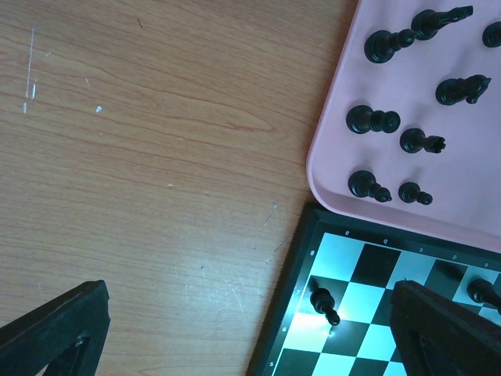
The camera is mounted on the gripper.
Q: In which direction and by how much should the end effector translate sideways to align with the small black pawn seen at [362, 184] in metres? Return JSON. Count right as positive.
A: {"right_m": 0.078}
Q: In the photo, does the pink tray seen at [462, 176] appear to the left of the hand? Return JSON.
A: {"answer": false}
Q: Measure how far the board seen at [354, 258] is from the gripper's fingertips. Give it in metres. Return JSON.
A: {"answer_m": 0.146}
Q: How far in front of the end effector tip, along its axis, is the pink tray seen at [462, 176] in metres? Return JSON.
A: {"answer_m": 0.144}
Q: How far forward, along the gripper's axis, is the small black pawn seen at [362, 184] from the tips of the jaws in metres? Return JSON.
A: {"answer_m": 0.122}
